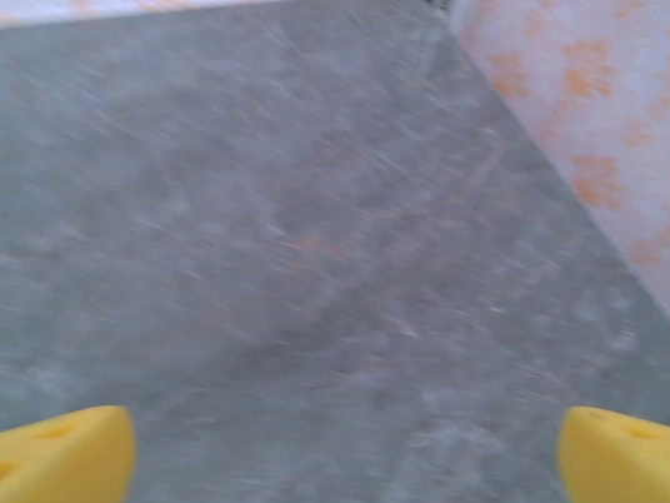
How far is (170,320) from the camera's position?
26.8cm

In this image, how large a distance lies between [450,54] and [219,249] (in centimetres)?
28.0

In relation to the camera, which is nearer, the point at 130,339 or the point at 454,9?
the point at 130,339

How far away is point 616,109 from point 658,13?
0.227 feet

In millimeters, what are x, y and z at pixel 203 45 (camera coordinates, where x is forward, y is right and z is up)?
(397, -107, 168)

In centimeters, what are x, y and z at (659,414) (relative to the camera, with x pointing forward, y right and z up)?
(27.1, 18.3, -9.2)

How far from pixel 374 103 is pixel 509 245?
0.154 meters

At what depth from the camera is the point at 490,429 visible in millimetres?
256

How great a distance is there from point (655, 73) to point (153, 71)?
363 mm

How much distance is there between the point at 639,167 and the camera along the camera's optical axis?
1.164 feet

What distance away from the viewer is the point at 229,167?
331 mm

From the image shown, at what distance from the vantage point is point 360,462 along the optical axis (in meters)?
0.241

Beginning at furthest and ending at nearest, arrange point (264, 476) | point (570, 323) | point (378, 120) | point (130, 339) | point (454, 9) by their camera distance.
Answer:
point (454, 9)
point (378, 120)
point (570, 323)
point (130, 339)
point (264, 476)

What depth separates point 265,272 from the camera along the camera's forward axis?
0.291 metres

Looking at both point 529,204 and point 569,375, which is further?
point 529,204

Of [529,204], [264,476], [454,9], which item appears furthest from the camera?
[454,9]

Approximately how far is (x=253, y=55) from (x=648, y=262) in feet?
1.153

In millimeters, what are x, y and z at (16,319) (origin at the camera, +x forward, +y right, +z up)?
(259, -168, -36)

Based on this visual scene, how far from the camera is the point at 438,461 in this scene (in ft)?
0.804

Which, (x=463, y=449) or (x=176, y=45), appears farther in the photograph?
(x=176, y=45)

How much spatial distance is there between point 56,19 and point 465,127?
13.43 inches

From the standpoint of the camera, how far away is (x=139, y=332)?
0.863ft

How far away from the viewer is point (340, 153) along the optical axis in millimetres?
350
